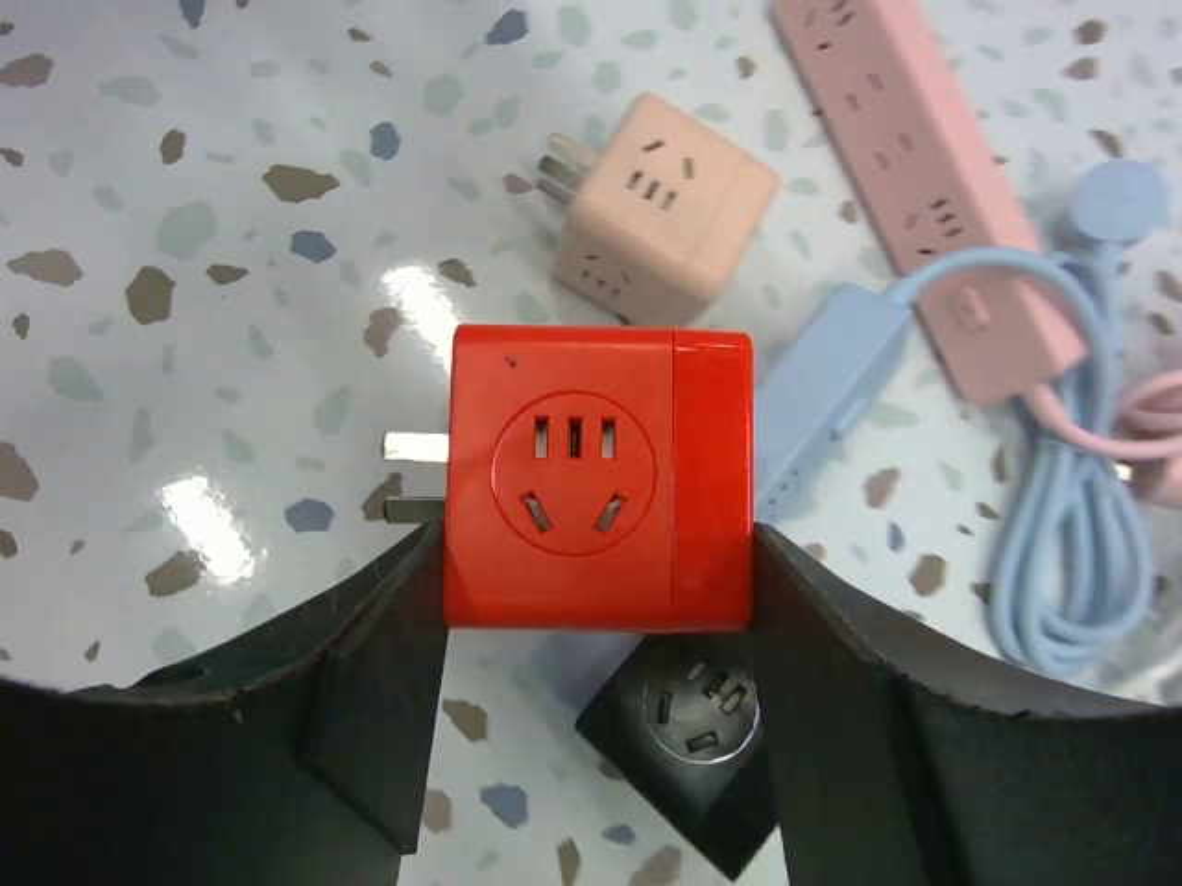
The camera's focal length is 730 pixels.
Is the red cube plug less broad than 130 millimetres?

yep

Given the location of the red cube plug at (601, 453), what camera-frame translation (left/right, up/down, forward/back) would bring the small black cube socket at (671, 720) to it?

left 20 millimetres, up 76 millimetres and back 71 millimetres

